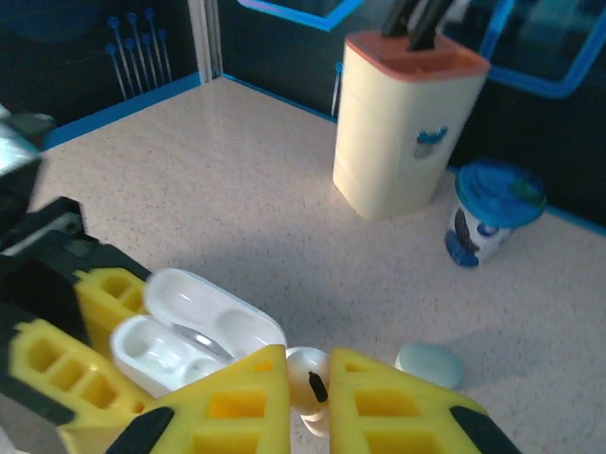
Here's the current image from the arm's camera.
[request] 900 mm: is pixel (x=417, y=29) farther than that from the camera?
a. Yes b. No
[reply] b.
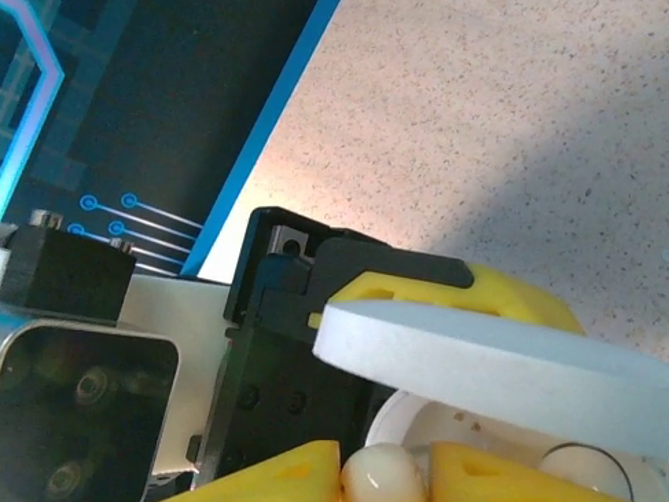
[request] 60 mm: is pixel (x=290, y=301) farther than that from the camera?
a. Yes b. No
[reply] a.
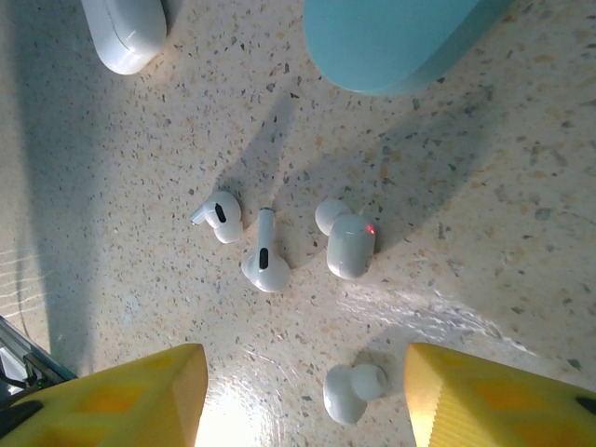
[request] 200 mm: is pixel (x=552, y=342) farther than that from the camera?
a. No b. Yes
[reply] a.
